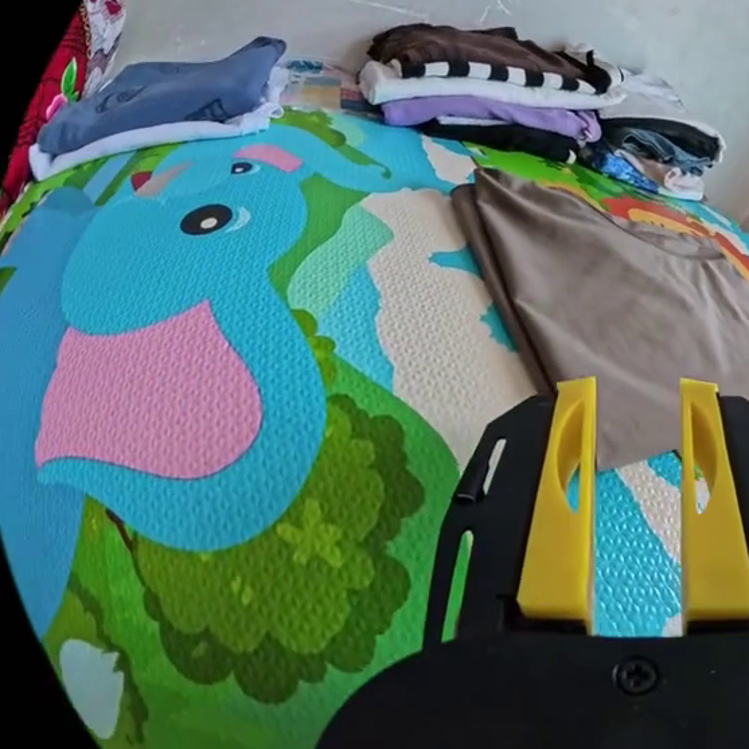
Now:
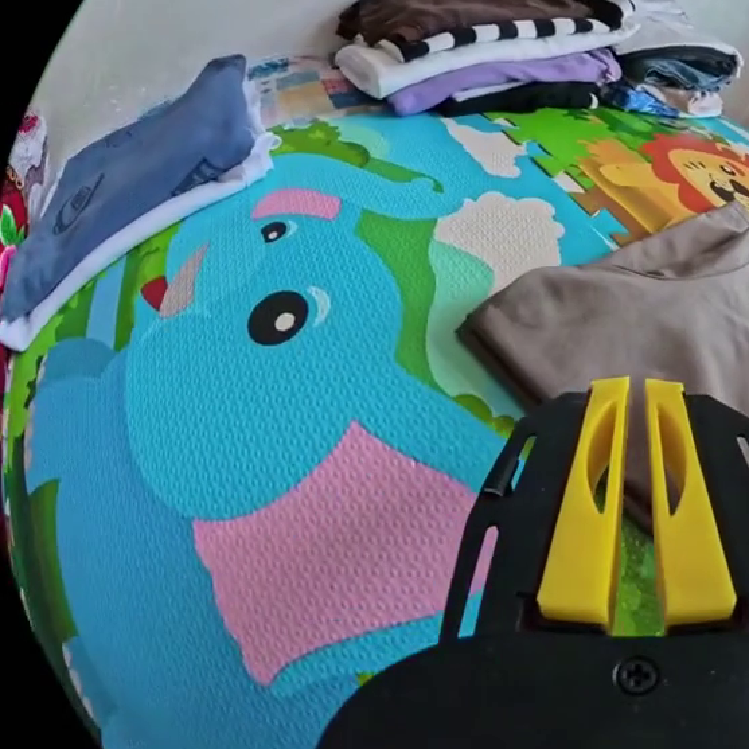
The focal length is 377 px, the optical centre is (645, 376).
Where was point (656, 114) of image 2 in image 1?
[634, 184]
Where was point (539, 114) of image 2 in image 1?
[514, 155]
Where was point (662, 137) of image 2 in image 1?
[629, 199]
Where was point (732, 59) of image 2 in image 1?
[714, 142]
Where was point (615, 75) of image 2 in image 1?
[594, 135]
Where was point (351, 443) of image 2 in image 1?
[196, 314]
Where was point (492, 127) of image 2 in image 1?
[464, 151]
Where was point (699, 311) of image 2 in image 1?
[584, 305]
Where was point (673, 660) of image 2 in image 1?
on the gripper
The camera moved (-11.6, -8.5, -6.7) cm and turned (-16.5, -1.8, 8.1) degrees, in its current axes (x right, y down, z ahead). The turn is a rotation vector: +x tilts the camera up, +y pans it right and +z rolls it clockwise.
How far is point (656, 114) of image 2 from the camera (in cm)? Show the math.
Match in image 1: (634, 184)
Lens distortion: too large to triangulate
Estimated depth ≈ 81.0 cm
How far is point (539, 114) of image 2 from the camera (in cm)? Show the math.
Match in image 1: (514, 155)
Lens distortion: too large to triangulate
Estimated depth ≈ 56.7 cm
